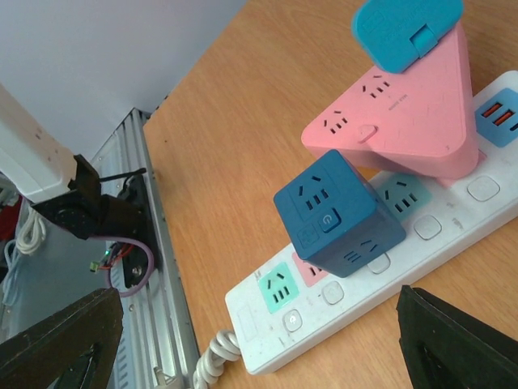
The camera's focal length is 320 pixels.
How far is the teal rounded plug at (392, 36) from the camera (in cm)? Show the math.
Physical size ≈ 6.4 cm
Opposite edges: (354, 36), (443, 36)
Apparent size = 443 - 354 = 89 px
Distance from the camera = focal length * physical size / apparent size = 320 * 6.4 / 89 = 23.0 cm
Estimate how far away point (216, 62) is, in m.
0.549
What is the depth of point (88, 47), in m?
0.593
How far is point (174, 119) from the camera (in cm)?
57.3
